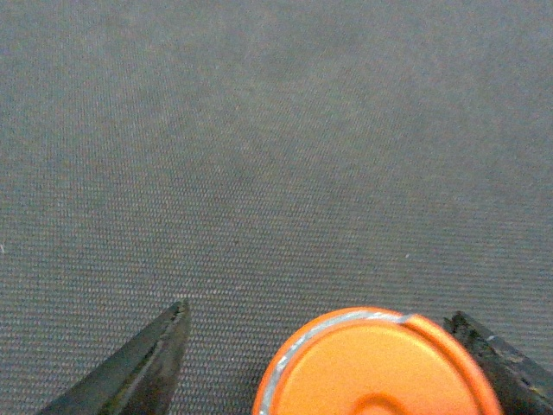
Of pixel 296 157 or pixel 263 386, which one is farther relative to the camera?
pixel 296 157

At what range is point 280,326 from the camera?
147mm

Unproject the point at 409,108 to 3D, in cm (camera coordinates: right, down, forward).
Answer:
(7.8, -6.6, 21.1)

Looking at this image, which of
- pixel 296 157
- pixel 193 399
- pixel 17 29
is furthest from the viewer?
pixel 17 29

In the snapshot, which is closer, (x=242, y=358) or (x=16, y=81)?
(x=242, y=358)

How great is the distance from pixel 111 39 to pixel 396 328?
10.09 inches

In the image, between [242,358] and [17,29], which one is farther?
[17,29]

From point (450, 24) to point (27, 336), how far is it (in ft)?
1.050

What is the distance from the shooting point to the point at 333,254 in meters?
0.163

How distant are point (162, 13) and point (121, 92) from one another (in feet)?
0.266

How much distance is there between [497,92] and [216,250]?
203 mm

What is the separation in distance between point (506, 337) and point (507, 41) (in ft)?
0.702

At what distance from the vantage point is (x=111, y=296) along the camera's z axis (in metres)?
0.151

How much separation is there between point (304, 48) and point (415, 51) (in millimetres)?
77

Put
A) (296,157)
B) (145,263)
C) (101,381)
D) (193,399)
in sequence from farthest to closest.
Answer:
(296,157) → (145,263) → (193,399) → (101,381)

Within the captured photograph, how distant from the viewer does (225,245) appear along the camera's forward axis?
6.45 inches

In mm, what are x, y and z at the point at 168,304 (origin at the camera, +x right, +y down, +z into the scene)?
(-50, 39, 151)

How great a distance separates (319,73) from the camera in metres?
0.223

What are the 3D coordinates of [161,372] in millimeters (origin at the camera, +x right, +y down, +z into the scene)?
(-28, 36, 79)

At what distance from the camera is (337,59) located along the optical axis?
231mm

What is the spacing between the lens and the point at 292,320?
0.486 feet

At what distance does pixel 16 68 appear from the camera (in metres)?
0.217

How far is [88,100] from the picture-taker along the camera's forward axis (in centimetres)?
20.6
